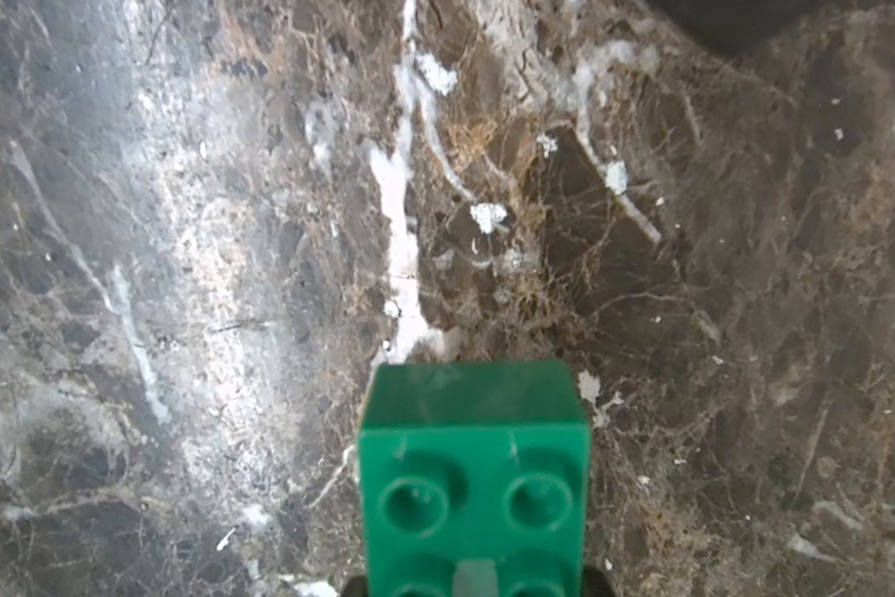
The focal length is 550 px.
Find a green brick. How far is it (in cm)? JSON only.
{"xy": [474, 434], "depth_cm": 7.5}
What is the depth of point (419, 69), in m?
0.149
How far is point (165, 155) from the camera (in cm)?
14.9
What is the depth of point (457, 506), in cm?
7.7
